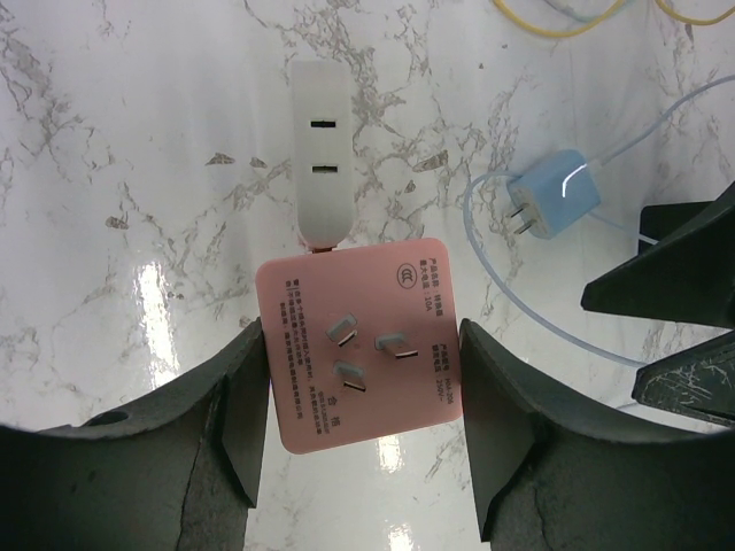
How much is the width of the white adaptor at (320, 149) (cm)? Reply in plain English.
The white adaptor at (320, 149) is roughly 1.6 centimeters across.

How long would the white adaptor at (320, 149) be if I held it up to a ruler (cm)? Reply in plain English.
From one end to the other, the white adaptor at (320, 149) is roughly 5.3 centimeters.

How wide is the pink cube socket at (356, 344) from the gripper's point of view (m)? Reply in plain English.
Width-wise, the pink cube socket at (356, 344) comes in at 0.058 meters.

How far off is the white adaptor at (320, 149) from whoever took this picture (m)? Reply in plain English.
In this image, the depth of the white adaptor at (320, 149) is roughly 0.125 meters.

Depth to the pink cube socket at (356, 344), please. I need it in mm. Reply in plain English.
In this image, the depth of the pink cube socket at (356, 344) is roughly 136 millimeters.

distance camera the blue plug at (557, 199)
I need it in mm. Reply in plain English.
Seen from the camera, the blue plug at (557, 199) lies at a depth of 277 millimeters.

